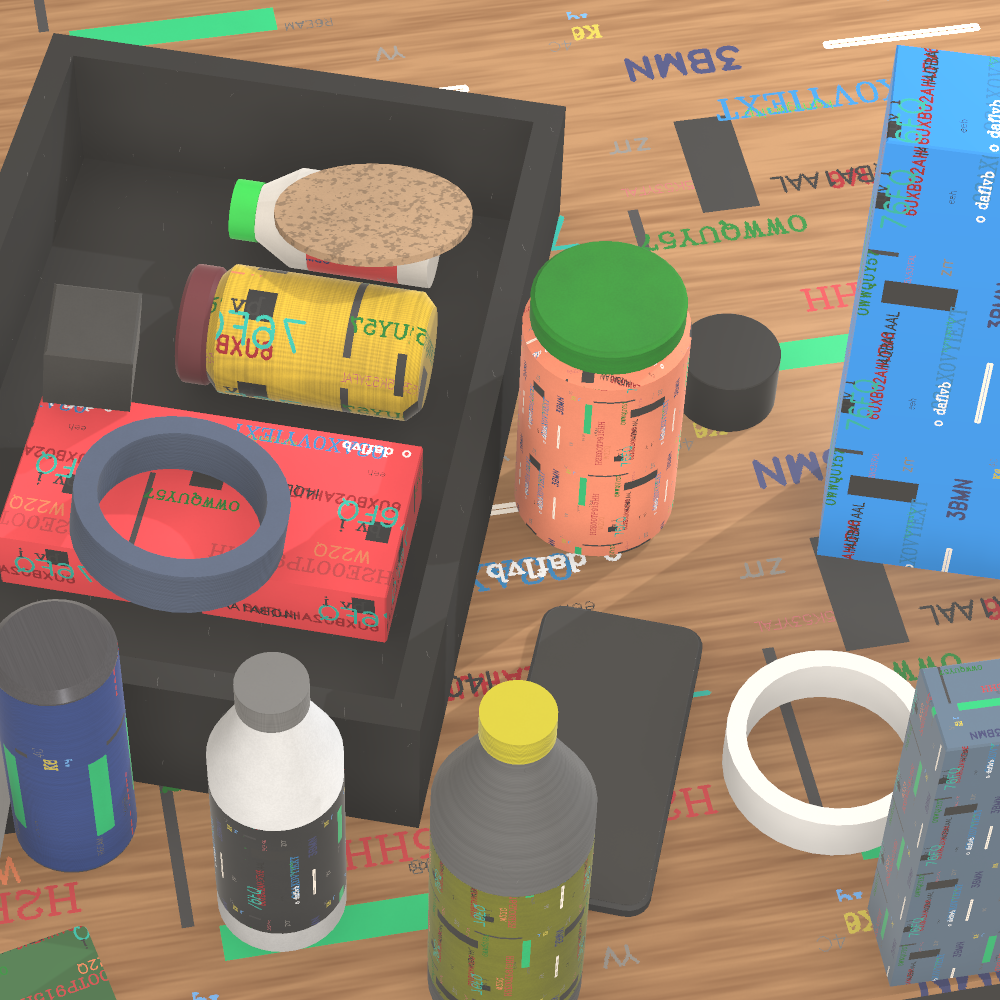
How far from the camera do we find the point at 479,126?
159.5 cm

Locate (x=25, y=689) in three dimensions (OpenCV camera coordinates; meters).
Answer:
(-0.190, 0.076, 1.296)

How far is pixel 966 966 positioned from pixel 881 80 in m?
0.546

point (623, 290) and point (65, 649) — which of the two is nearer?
point (65, 649)

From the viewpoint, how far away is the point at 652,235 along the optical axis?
164.4 centimetres

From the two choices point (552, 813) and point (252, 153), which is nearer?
point (552, 813)

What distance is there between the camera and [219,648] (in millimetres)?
1471

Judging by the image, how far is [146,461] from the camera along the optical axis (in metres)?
1.474

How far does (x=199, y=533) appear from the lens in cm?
146.8

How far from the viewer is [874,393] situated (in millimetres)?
1423

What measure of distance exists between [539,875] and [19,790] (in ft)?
0.795

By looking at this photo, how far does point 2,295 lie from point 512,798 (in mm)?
445

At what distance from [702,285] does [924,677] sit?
413 millimetres

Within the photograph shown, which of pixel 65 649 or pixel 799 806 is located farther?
pixel 799 806

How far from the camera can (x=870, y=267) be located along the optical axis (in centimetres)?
136.2

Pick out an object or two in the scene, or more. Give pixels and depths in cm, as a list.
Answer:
- cylinder (731, 372): 154.5 cm

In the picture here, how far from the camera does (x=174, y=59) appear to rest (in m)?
1.607

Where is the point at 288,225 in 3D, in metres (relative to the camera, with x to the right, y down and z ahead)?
(-0.101, -0.131, 1.542)
